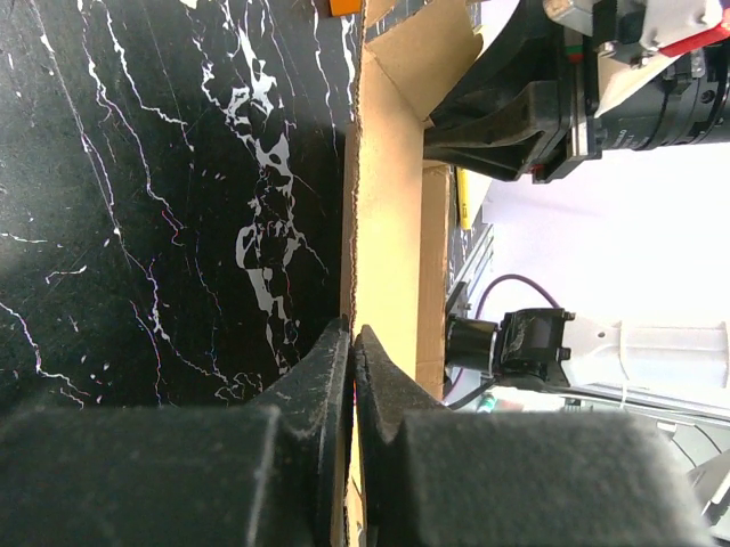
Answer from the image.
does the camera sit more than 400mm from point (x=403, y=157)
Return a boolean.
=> false
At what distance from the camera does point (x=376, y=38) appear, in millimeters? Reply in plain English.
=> Looking through the camera, point (x=376, y=38) is about 196mm away.
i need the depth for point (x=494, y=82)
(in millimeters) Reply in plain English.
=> From the viewpoint of this photo, point (x=494, y=82) is 230mm away.
